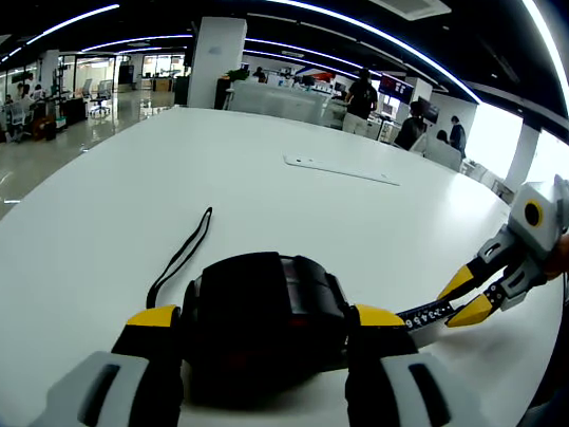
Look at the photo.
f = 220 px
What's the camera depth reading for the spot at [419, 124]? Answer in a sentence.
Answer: The camera depth at the spot at [419, 124] is 251.1 centimetres.
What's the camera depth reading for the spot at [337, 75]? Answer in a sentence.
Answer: The camera depth at the spot at [337, 75] is 529.1 centimetres.
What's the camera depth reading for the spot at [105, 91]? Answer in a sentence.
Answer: The camera depth at the spot at [105, 91] is 333.9 centimetres.
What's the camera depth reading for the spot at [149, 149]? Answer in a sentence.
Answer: The camera depth at the spot at [149, 149] is 38.1 centimetres.
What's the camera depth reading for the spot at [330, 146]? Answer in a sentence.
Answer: The camera depth at the spot at [330, 146] is 66.2 centimetres.
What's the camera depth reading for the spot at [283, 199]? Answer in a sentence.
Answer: The camera depth at the spot at [283, 199] is 32.0 centimetres.
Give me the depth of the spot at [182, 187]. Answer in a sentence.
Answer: From the lens, the spot at [182, 187] is about 28.7 centimetres away.
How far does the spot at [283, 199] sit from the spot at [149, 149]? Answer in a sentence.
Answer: In the real scene, the spot at [149, 149] and the spot at [283, 199] are separated by 30.1 centimetres, point to point.
